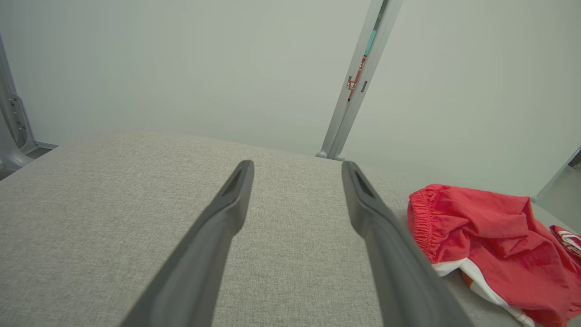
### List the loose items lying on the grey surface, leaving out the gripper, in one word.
Cloth

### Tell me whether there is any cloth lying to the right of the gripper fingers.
Yes, a piece of cloth lies to the right of the fingers.

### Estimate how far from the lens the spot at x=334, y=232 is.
27.0 centimeters, roughly.

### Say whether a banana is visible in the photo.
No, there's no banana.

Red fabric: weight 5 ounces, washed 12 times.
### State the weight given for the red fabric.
5 ounces

